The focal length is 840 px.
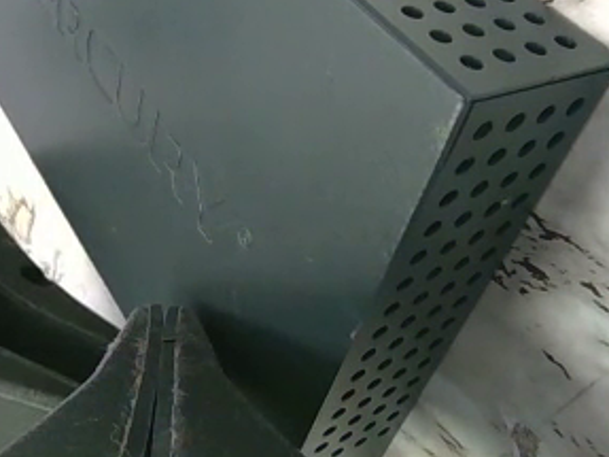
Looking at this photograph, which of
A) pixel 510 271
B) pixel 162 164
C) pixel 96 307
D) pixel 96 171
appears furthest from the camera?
pixel 96 307

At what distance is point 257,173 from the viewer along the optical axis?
118 millimetres

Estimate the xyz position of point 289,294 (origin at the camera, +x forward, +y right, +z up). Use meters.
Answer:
(0.119, -0.002, -0.009)

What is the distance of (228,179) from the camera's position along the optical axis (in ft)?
0.410

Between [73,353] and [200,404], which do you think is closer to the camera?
[200,404]

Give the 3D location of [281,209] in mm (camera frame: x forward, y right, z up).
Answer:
(115, -3, 3)

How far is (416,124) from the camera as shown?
0.295 feet

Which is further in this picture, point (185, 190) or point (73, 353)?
point (73, 353)

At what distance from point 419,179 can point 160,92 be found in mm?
61

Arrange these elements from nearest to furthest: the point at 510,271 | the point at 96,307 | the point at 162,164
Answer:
the point at 510,271 → the point at 162,164 → the point at 96,307

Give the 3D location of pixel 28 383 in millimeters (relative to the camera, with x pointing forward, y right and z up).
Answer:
(157, -54, -30)

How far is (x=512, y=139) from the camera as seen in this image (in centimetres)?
9.4

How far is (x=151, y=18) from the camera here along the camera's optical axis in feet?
0.435

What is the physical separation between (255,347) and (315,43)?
51 mm

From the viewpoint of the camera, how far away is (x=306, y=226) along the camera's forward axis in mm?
111

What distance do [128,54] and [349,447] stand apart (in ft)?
0.251

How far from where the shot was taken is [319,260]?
11.1 centimetres

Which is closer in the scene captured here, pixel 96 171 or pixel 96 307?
pixel 96 171

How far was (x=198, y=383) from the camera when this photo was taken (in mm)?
104

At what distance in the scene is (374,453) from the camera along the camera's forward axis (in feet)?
0.493

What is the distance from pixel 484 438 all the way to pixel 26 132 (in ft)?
0.429

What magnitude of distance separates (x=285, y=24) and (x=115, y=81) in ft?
0.184
